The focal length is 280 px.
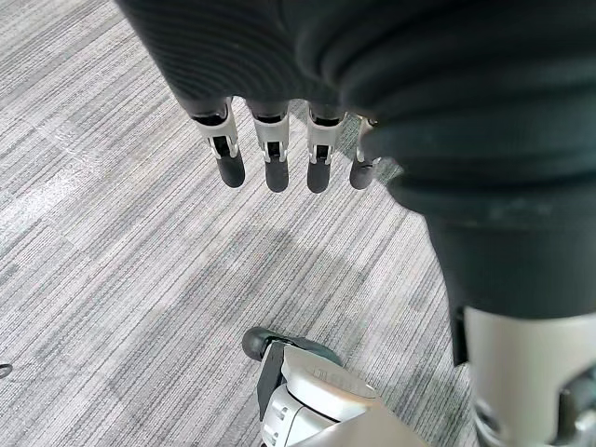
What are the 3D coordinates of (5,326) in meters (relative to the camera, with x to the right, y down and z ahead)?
(-0.485, 0.151, 0.449)

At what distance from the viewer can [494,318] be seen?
2.58 inches

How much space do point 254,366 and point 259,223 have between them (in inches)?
9.81

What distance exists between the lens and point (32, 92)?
53.6 centimetres

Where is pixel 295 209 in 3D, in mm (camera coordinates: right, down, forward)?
(-18, -47, 546)

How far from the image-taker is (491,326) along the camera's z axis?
0.07 meters

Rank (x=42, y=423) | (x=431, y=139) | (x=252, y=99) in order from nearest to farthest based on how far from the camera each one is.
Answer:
(x=431, y=139) → (x=252, y=99) → (x=42, y=423)

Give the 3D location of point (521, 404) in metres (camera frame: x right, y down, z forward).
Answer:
(0.054, 0.042, 0.069)

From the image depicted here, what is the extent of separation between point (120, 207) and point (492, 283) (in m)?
0.59

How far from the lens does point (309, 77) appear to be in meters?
0.07

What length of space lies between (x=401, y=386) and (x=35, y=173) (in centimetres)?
75.7

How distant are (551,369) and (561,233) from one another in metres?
0.03

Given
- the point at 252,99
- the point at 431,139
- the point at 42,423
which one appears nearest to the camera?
the point at 431,139

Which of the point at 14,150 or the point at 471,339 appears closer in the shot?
the point at 471,339

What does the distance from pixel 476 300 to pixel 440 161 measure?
0.115ft

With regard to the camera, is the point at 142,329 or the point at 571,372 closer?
the point at 571,372

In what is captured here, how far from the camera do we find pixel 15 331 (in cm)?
45.0

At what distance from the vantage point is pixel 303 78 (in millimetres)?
75

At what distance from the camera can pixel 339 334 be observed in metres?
0.50

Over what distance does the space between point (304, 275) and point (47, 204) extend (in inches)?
18.65

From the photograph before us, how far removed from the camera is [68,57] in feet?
1.84

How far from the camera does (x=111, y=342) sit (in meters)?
0.46

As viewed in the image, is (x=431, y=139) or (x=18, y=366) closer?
(x=431, y=139)
